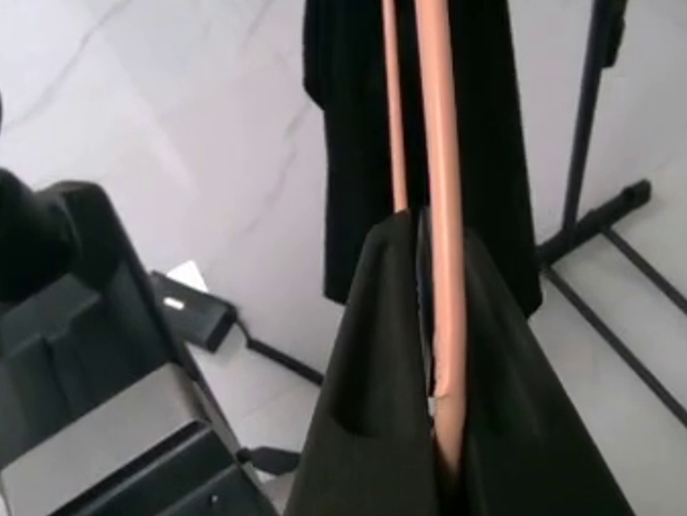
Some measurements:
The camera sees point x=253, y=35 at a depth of 1.75 m.
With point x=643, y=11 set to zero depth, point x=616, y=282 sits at -0.32 m.
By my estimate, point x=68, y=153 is 1.67 m from the camera.
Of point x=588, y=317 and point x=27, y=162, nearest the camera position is point x=588, y=317.
